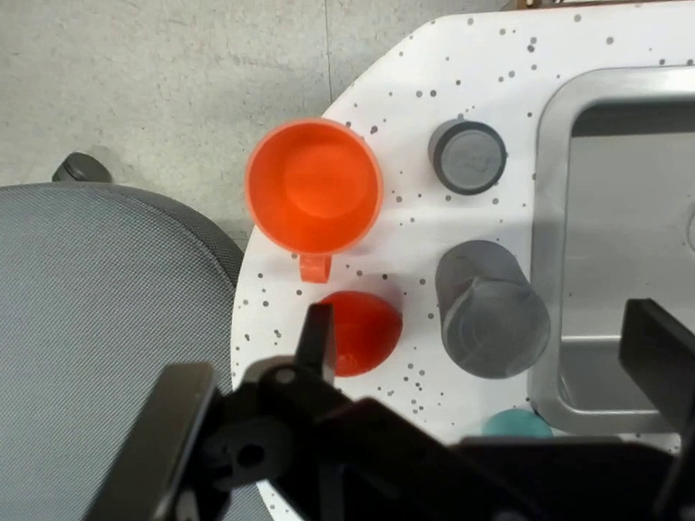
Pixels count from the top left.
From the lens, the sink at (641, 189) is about 29.7 centimetres away.
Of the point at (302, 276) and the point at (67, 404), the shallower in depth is the point at (302, 276).
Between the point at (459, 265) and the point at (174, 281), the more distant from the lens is the point at (174, 281).
